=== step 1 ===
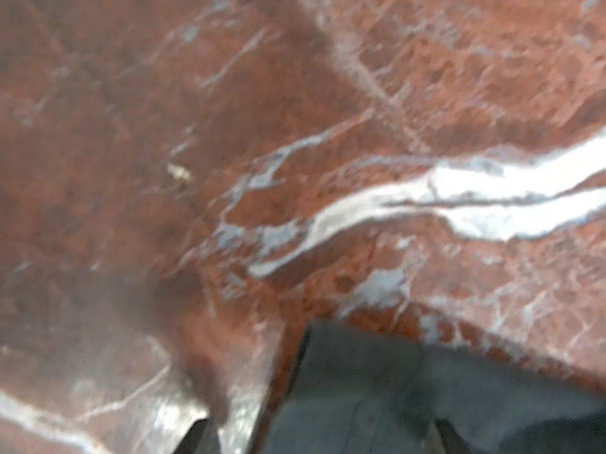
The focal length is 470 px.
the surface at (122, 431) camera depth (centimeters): 10.7
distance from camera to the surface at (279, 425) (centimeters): 10.6
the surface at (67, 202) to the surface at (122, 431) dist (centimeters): 4.8
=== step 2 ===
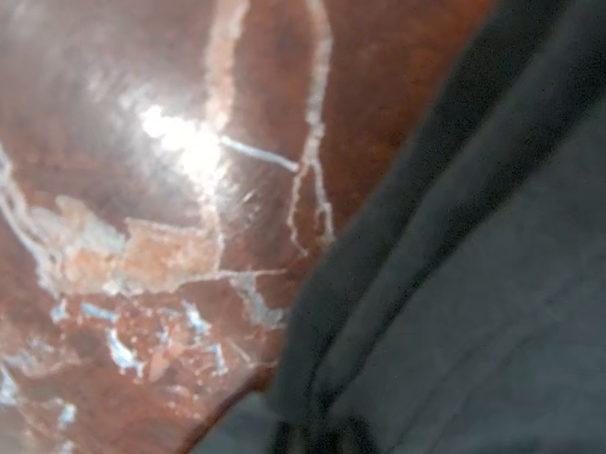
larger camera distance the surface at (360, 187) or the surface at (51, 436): surface at (51, 436)
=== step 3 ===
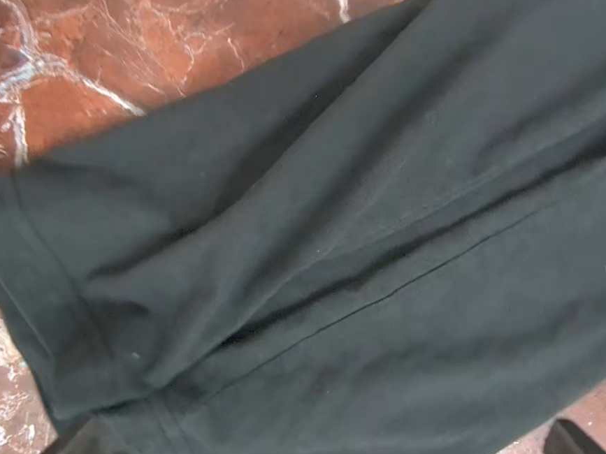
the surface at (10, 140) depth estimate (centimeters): 22.7
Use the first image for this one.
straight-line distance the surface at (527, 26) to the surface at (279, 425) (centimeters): 9.2
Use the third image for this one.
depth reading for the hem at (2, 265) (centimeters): 22.6
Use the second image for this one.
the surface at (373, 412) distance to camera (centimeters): 9.3
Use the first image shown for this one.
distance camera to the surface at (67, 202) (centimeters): 9.1
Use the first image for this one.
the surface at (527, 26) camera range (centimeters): 8.4
